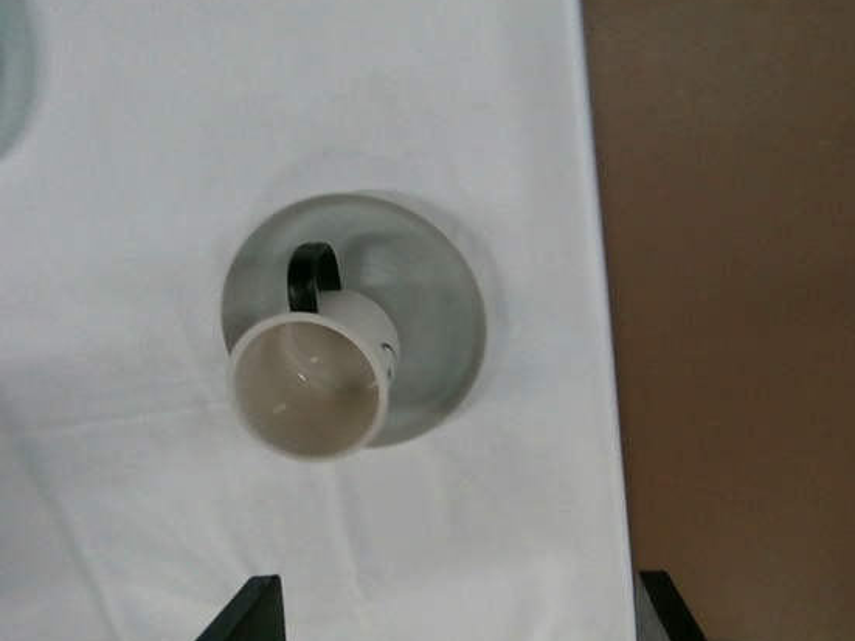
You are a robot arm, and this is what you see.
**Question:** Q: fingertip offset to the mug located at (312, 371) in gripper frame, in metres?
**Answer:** Left: 0.125 m, up: 0.023 m and forward: 0.284 m.

